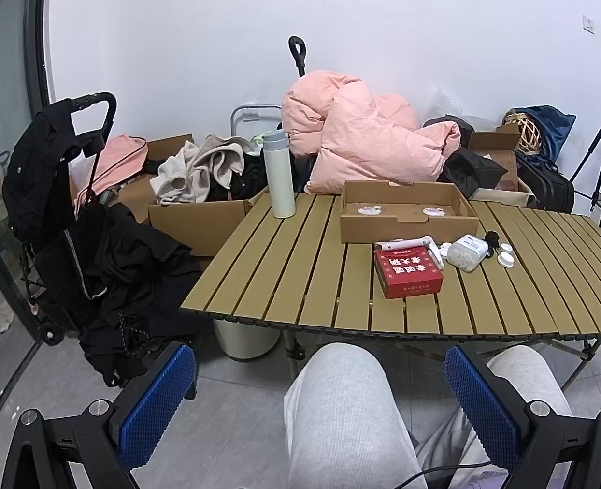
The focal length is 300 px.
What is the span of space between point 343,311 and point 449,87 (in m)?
1.148

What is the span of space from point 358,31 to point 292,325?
3.985 feet

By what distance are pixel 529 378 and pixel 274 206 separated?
676 mm

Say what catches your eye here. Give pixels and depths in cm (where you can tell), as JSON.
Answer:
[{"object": "pink duvet", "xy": [360, 139], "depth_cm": 78.2}, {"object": "black stroller", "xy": [59, 201]}, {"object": "slatted table", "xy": [296, 279], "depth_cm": 56.2}, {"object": "white tube", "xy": [406, 244], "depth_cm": 55.0}, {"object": "white thermos", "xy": [280, 174], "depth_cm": 71.7}, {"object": "open cardboard box", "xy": [406, 216]}]

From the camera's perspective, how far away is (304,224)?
74.4 cm

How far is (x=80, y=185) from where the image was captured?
119.4 centimetres

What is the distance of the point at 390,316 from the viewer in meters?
0.458

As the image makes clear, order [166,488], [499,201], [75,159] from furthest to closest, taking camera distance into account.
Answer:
[75,159]
[499,201]
[166,488]

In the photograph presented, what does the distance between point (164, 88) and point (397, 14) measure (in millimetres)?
1180

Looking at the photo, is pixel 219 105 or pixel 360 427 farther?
pixel 219 105

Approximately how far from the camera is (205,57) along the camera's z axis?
1187mm

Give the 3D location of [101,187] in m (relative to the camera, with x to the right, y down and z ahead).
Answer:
(-0.924, -0.270, 1.140)

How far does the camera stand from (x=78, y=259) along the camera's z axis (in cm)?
72.3

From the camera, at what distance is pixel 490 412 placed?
0.065 meters

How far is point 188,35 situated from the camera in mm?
1130

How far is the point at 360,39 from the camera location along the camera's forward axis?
1.042m

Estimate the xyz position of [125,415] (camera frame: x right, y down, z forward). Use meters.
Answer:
(-0.050, 0.047, 0.063)

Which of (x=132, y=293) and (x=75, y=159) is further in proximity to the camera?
(x=75, y=159)
